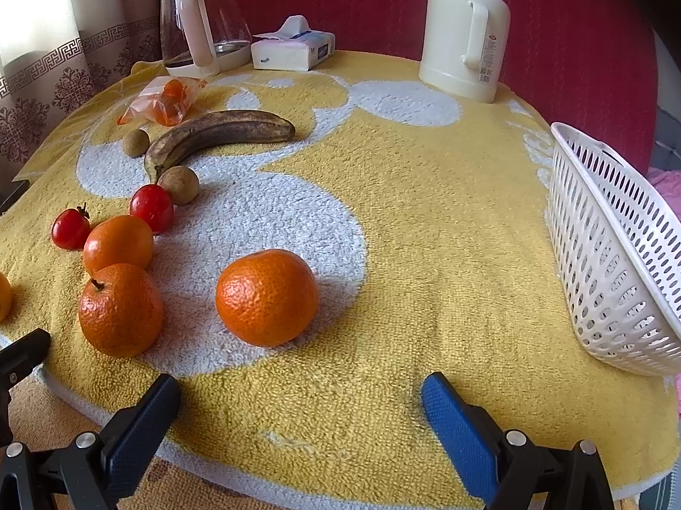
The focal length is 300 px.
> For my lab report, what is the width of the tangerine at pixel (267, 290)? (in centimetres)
4 cm.
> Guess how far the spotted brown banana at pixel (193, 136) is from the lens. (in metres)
0.20 m.
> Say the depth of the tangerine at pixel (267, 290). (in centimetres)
10 cm.
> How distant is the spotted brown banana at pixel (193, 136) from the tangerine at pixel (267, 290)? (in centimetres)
17 cm.
